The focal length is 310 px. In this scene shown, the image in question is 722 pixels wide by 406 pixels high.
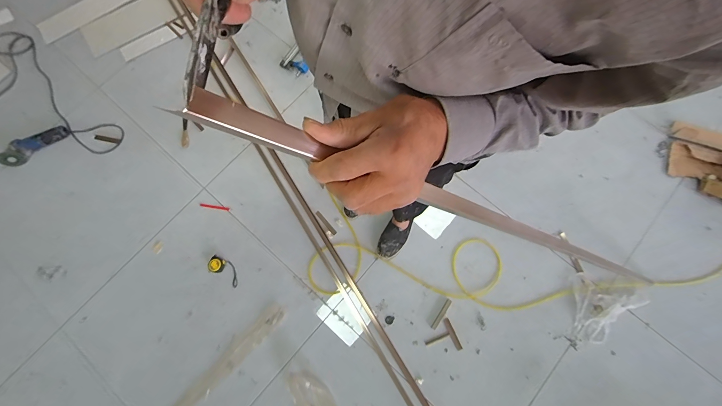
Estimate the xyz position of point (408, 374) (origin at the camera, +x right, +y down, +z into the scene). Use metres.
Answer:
(0.183, 0.656, 1.194)

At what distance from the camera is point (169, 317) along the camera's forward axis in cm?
125.7

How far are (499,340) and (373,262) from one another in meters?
0.579

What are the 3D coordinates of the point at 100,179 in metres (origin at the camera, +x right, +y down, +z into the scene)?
(-1.188, -0.106, 1.418)

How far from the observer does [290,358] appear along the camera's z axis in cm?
120.6

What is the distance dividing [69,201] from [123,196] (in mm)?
240

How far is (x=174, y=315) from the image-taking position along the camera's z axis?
126.0 cm

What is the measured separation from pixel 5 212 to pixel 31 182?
0.164 m

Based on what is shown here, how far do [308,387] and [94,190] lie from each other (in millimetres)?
1276

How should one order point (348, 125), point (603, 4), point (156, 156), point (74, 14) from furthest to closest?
point (74, 14), point (156, 156), point (348, 125), point (603, 4)

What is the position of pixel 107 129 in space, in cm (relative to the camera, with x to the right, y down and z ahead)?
(-120.3, -35.0, 147.5)

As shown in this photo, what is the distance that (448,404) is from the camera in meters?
1.147

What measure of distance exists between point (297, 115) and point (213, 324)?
39.31 inches

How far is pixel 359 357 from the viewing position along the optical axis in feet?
3.955

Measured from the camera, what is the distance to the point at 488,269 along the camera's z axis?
1.313 meters

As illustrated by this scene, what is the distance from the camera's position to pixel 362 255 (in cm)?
131.3

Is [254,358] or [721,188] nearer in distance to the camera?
[254,358]

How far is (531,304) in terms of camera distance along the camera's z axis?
50.57 inches

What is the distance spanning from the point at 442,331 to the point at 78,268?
1540 millimetres

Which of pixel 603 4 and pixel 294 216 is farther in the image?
pixel 294 216

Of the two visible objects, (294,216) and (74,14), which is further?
(74,14)

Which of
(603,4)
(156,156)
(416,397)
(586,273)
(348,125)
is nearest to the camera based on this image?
(603,4)

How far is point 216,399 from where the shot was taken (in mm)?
1170
